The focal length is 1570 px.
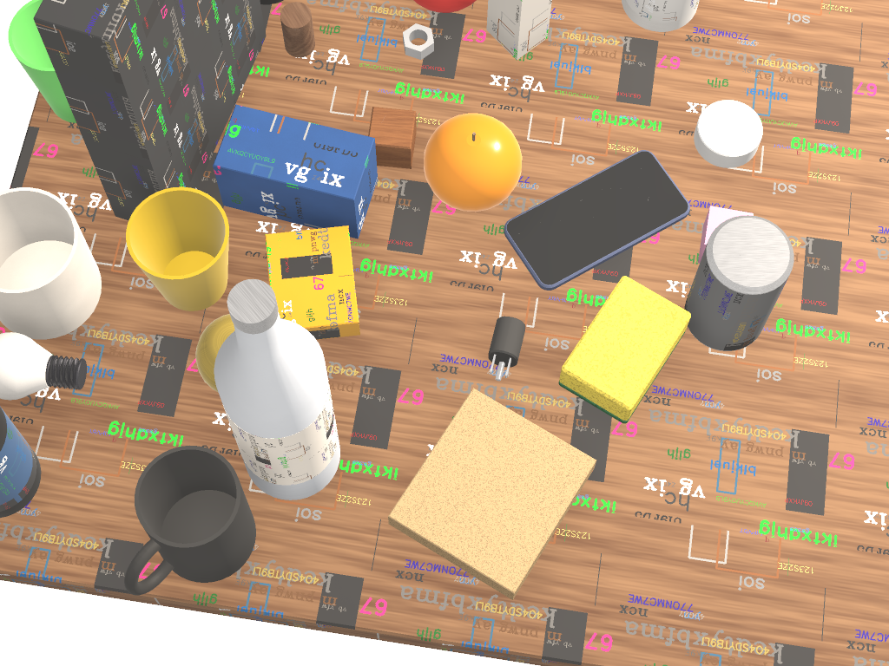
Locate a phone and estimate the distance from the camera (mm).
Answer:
[595, 219], 1318 mm

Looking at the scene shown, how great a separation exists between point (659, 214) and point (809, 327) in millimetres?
155

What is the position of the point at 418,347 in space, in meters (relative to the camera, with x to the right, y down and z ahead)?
(-0.021, 0.012, 1.281)

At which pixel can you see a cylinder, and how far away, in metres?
[298,29], 1.347 metres

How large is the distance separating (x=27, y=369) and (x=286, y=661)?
839mm

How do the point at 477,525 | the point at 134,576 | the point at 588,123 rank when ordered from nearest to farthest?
the point at 134,576 < the point at 477,525 < the point at 588,123

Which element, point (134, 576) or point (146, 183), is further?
point (146, 183)

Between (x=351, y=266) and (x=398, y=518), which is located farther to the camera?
(x=351, y=266)

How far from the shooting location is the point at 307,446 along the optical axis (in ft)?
3.705

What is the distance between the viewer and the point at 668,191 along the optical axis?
1.329 metres

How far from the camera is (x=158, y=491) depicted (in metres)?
1.175

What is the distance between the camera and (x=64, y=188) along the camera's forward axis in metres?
1.336

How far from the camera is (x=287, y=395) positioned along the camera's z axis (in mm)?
1047

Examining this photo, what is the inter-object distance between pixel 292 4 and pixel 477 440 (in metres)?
0.419

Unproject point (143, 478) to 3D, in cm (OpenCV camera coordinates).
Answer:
(-21.6, 10.4, 112.9)

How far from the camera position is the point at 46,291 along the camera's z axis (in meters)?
1.209

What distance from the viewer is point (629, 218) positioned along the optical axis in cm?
131.8

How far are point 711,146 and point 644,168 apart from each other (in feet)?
0.193

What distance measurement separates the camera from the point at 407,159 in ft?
4.361
